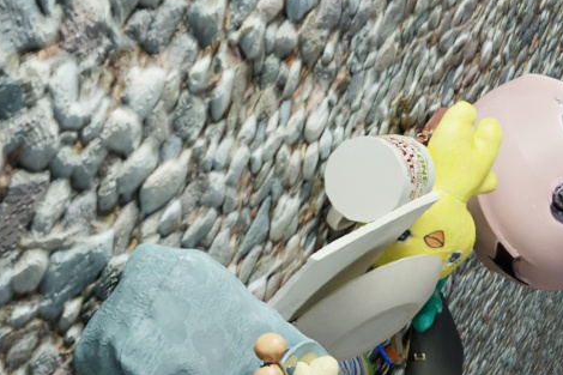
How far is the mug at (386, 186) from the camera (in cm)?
100.7
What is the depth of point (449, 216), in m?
1.06
